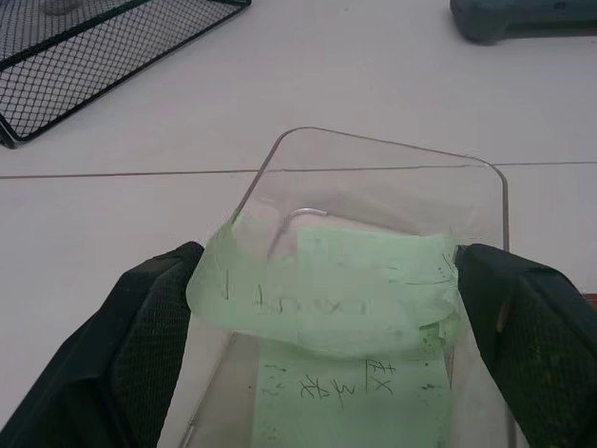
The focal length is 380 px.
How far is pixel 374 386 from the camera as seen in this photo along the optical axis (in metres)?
0.107

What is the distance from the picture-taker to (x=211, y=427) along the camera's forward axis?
0.392 feet

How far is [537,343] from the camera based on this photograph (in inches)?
2.55

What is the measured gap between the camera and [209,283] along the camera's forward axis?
0.323ft

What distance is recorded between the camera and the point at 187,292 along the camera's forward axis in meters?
0.087

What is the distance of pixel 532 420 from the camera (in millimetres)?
66

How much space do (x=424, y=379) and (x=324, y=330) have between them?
32 millimetres

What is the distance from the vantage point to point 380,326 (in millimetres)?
105

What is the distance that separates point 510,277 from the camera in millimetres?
73

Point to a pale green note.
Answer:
[327,291]

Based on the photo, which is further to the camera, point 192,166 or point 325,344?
point 192,166

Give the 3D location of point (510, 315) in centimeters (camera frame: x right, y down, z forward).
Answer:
(4.1, 1.8, 7.2)

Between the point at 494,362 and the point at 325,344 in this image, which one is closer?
the point at 494,362

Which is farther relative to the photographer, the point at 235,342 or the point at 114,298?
the point at 235,342

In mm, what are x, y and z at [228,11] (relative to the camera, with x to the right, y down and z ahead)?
(-72, -221, 386)

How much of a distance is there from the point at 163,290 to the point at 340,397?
63mm

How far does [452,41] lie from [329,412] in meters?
0.354

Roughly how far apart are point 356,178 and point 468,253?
136 mm
